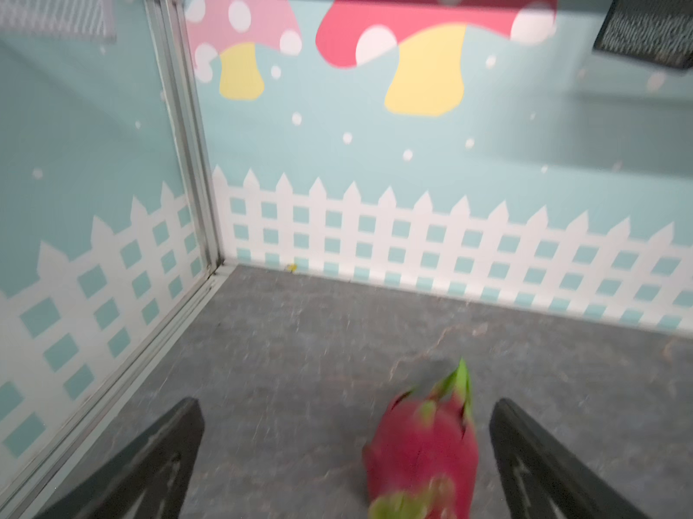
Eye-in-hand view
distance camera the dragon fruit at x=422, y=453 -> 22.2 cm
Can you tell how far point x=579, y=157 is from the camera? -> 41.0 cm
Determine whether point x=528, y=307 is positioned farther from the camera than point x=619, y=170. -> yes
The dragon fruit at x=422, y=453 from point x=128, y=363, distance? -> 41.8 cm
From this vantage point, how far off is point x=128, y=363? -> 41.8 cm
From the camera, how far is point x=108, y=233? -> 36.3 cm
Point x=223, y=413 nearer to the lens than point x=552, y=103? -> yes
